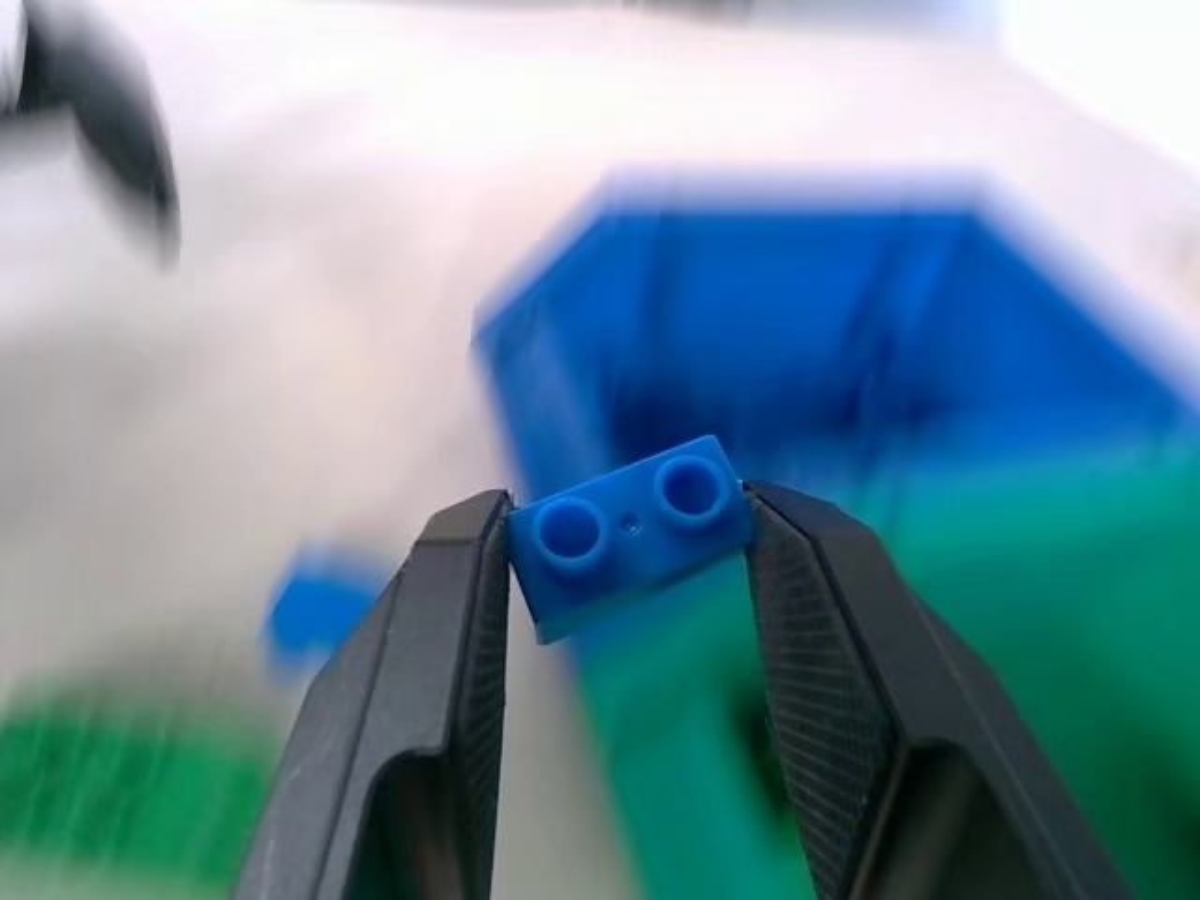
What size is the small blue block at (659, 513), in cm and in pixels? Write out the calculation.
Actual size ≈ 3.1 cm
Edge pixels: (521, 582), (734, 477)
Size in the image = √((734 − 521)² + (582 − 477)²) = 237 px
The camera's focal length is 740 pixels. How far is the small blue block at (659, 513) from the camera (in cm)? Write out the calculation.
Distance = focal length × actual size ÷ size in the image = 740 × 3.1 ÷ 237 = 9.7 cm
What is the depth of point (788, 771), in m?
0.080
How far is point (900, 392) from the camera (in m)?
0.268
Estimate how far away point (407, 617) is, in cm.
6.9
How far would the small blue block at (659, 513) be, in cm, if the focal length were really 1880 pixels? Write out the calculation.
Distance = focal length × actual size ÷ size in the image = 1880 × 3.1 ÷ 237 = 24.6 cm
